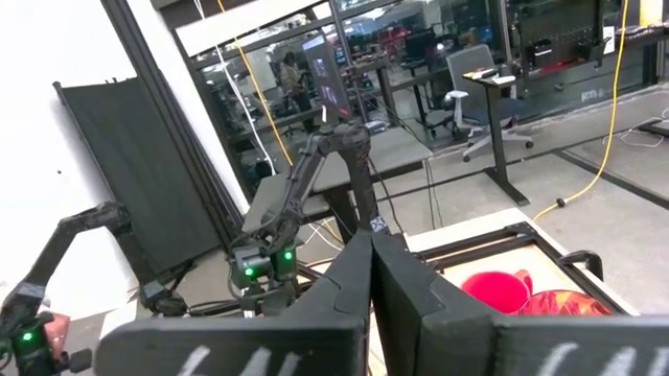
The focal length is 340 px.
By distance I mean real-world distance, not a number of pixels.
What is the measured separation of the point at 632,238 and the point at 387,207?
1.75 meters

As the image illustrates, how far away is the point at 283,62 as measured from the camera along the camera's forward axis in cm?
374.9

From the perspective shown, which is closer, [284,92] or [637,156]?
[637,156]

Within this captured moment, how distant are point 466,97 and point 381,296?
11.740 feet

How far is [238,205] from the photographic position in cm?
390.8

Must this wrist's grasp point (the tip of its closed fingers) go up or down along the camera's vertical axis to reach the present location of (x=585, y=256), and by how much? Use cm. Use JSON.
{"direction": "down", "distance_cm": 12.9}

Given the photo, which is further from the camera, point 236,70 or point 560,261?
point 236,70

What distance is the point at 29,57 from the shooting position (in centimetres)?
265.0

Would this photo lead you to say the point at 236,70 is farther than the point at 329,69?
Yes

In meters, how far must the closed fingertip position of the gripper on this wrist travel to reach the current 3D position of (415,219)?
2.77

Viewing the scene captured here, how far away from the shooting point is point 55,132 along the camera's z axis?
271.3 centimetres

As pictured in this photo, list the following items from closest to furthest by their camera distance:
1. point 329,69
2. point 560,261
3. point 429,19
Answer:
point 560,261, point 329,69, point 429,19

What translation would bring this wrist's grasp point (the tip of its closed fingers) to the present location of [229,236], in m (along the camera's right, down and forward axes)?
(-0.281, 0.098, 0.706)

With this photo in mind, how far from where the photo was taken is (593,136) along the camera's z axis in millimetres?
3234

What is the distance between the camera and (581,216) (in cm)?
223.2

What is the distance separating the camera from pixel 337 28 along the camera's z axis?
12.033ft

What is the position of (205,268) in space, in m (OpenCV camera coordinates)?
(-1.254, 0.741, 3.106)

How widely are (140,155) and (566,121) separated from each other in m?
4.37

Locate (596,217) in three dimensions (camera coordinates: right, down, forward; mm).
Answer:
(1647, 191, 2180)

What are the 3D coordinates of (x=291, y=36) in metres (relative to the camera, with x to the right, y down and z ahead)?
(-0.551, -1.650, 3.665)

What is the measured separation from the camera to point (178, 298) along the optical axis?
925mm

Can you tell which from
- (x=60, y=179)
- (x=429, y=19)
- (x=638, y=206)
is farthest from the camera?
(x=429, y=19)

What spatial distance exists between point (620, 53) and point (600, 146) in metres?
1.11

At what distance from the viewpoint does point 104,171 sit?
2.81 meters

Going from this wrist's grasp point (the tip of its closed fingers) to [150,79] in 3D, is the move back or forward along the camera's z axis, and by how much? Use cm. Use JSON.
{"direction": "forward", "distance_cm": 57.3}

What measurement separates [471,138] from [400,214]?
141.8cm

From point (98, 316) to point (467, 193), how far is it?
3463 millimetres
